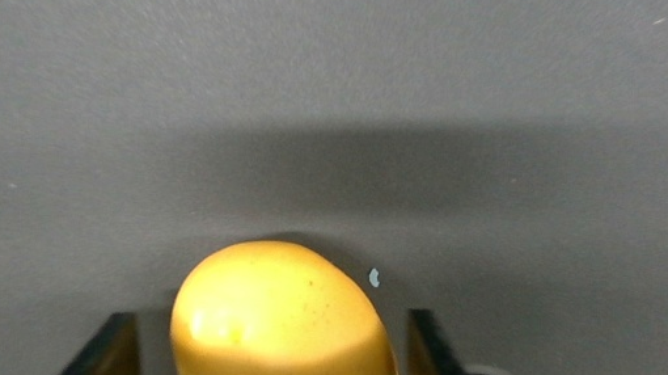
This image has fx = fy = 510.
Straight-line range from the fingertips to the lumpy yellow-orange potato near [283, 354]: 39 mm.
